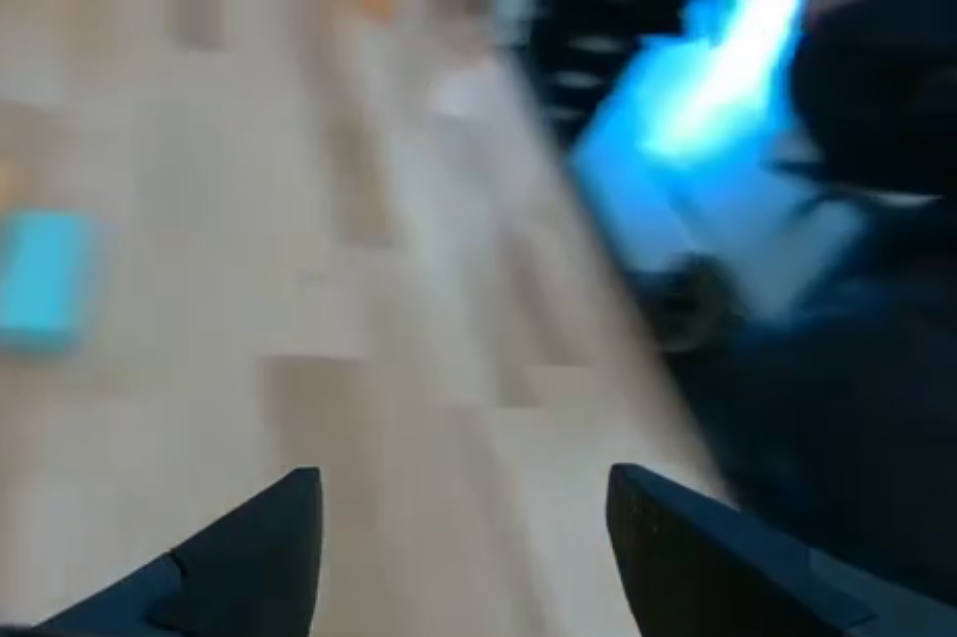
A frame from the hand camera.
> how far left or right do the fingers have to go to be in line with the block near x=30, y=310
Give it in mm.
149 millimeters to the left
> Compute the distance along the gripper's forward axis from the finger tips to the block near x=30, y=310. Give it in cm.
About 14.4 centimeters
